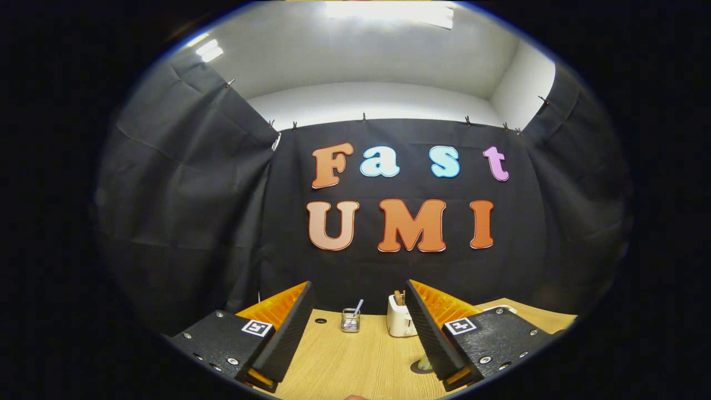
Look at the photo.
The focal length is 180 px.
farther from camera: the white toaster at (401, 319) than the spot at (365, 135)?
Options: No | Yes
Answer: No
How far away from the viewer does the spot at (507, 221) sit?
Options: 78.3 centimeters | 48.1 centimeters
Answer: 78.3 centimeters
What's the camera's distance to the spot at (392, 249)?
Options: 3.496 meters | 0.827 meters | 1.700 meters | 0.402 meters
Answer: 0.827 meters
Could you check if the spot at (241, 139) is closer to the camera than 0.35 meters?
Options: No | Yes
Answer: No
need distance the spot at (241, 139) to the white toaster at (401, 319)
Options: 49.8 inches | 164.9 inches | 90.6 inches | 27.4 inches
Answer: 49.8 inches
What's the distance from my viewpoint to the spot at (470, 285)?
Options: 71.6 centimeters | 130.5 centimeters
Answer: 71.6 centimeters
